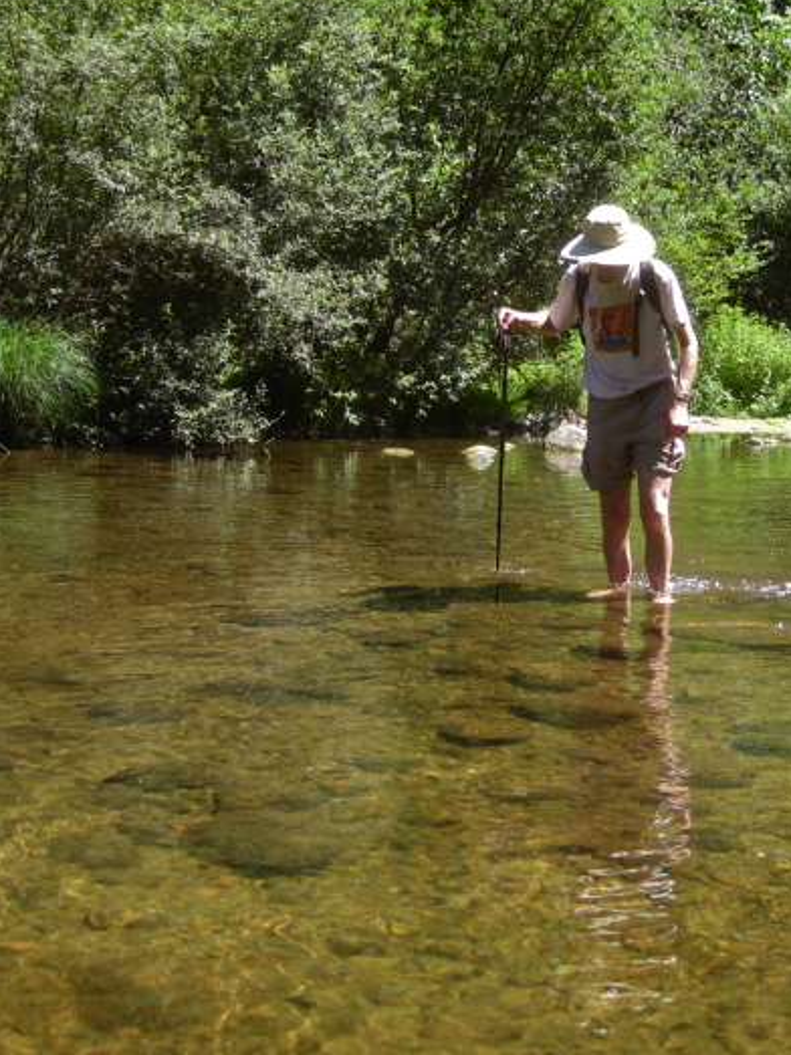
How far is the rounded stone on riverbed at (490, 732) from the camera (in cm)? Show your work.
Endpoints: (437, 731), (531, 735)
Actual span ≈ 31.6 cm
Span in the image = √((531 - 437)² + (735 - 731)²) = 94 px
Focal length ≈ 1580 px
Distance = focal length · actual span / span in the image = 1580 · 31.6 / 94 = 531.1 cm
